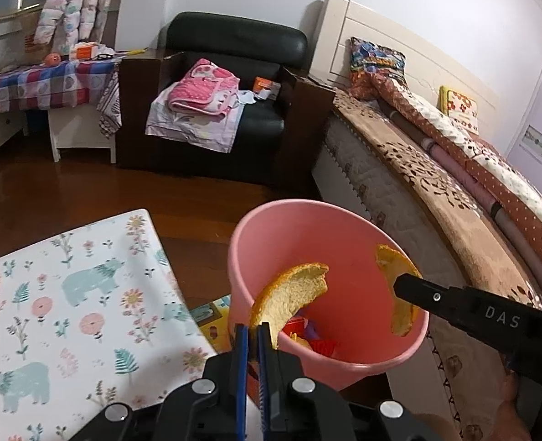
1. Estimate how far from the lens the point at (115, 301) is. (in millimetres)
217 mm.
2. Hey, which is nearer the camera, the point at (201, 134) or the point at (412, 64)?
The point at (201, 134).
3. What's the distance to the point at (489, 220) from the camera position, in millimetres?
613 mm.
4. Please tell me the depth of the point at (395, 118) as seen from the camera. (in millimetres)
1156 mm.
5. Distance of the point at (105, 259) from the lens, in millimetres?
246 mm.
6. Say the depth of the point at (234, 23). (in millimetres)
1321 mm.
